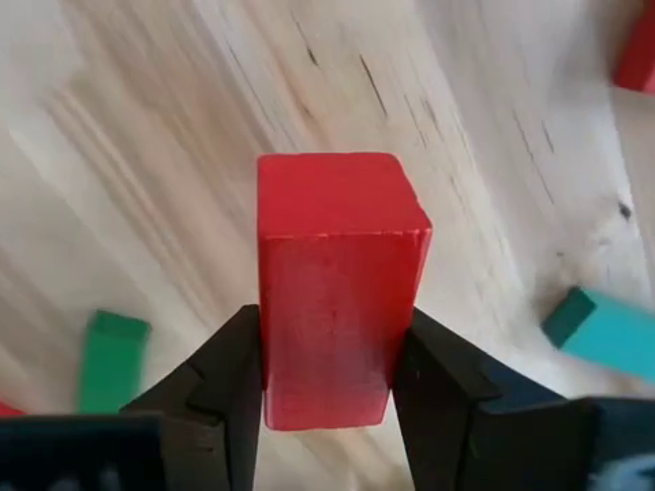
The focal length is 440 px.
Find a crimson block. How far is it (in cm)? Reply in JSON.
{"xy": [339, 278], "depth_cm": 7.7}
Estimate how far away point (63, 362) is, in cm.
20.3
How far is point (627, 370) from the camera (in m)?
0.191
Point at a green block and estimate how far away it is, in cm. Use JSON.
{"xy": [111, 358], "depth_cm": 18.7}
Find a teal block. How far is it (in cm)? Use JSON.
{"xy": [640, 343], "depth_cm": 18.4}
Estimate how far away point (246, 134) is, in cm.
15.5
